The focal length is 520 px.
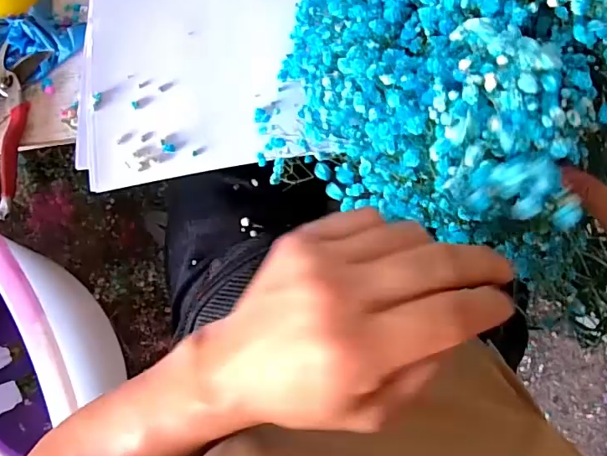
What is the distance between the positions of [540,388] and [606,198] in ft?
3.149

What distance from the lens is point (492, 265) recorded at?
22.2cm

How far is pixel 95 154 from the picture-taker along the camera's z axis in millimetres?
456

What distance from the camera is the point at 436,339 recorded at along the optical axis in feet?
0.624

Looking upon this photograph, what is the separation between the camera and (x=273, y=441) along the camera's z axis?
0.265 metres

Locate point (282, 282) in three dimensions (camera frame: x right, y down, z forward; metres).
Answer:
(-0.009, 0.024, 0.225)

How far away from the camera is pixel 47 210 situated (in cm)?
94.5

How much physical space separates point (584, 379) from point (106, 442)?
119.5cm

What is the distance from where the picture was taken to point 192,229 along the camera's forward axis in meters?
0.554

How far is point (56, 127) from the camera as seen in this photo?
47.8 cm

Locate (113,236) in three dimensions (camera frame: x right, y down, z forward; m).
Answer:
(-0.377, 0.010, 0.973)

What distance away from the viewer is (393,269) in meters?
0.201

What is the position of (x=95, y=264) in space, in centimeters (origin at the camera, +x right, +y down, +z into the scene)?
(-41.6, 6.4, 97.1)

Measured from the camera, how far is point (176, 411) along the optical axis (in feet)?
0.814
